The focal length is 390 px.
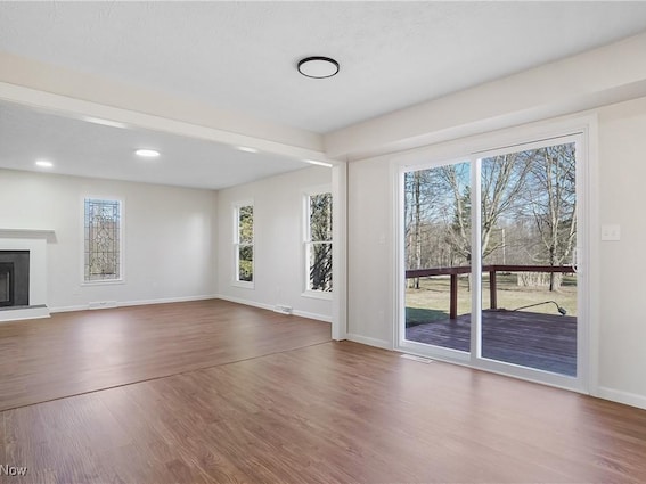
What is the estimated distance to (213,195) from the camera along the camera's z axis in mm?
8957

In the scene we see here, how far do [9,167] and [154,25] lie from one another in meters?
5.76

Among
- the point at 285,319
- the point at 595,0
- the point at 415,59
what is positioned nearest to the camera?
the point at 595,0

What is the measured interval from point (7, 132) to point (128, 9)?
3296 mm

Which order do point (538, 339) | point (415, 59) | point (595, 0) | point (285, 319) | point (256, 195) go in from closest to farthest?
point (595, 0)
point (415, 59)
point (538, 339)
point (285, 319)
point (256, 195)

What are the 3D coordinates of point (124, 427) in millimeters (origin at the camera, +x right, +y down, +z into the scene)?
(-1258, 1180, 2503)

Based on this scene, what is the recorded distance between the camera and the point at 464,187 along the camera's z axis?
395 centimetres

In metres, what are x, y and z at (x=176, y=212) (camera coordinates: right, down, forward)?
(-3.13, -0.63, 8.40)

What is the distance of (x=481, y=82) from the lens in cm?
324

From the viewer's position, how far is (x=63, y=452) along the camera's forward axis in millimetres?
2205

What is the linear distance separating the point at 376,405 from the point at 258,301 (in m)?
5.07

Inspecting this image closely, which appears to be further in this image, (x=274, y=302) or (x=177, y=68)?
(x=274, y=302)

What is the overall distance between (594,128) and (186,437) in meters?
3.62

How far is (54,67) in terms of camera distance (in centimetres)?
294

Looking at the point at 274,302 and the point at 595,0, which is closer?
the point at 595,0

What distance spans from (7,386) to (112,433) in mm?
1528

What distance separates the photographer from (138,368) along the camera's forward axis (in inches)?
148

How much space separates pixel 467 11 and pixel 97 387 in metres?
3.81

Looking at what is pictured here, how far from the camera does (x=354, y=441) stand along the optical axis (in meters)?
2.32

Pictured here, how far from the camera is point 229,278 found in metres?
8.54

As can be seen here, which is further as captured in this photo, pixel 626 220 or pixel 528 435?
pixel 626 220

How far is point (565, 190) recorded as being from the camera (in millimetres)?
3295

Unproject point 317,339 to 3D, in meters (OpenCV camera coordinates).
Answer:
(-0.07, 1.23, 4.90)
